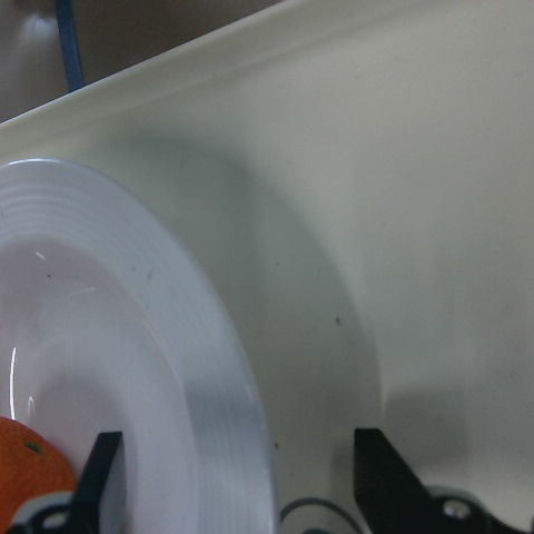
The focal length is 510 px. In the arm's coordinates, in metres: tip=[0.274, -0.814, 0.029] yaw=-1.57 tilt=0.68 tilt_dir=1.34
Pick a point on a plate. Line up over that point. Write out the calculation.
Plate: at (65, 317)
Going straight down, the gripper lands at: (238, 456)
Gap right in the picture: about -0.096 m
Gap up in the picture: about 0.041 m
Picture right, in the arm's axes = (cos(yaw), sin(yaw)) = (cos(-1.57), sin(-1.57)) = (0.001, -1.000)
Picture up, in the arm's axes = (-sin(yaw), cos(yaw)) = (1.000, 0.001)
Move = gap right * picture right + gap up * picture up = -0.096 * (0.001, -1.000) + 0.041 * (1.000, 0.001) = (0.041, 0.096) m
Target = tip + move = (0.274, -0.814) + (0.041, 0.096) = (0.315, -0.718) m
Length of the move = sqrt(0.041^2 + 0.096^2) = 0.104 m
Already lined up (within 0.02 m)? 0.104 >= 0.02, so no
